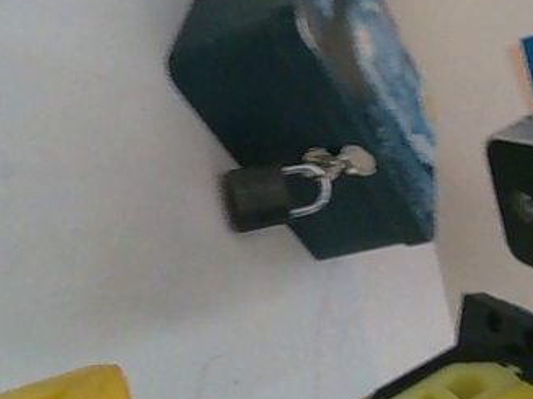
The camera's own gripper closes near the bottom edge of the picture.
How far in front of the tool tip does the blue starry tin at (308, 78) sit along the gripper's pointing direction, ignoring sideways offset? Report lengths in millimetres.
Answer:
Approx. 208 mm.
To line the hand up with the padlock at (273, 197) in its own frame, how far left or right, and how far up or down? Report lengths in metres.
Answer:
You'd move 0.028 m left and 0.083 m down.
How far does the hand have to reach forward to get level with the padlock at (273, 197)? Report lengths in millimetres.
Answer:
Estimated 209 mm.
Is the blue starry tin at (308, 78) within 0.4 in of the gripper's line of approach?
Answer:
No.
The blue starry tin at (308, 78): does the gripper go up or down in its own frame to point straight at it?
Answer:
Move down.
